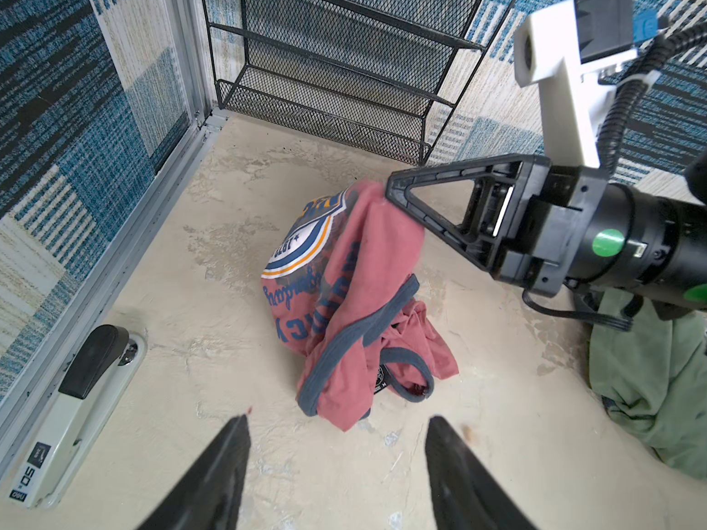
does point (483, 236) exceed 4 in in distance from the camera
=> yes
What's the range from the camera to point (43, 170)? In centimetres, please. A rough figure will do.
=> 31
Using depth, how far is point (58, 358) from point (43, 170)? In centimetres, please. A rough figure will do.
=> 21
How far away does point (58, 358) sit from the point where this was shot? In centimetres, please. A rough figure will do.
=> 36
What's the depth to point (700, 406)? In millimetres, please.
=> 414
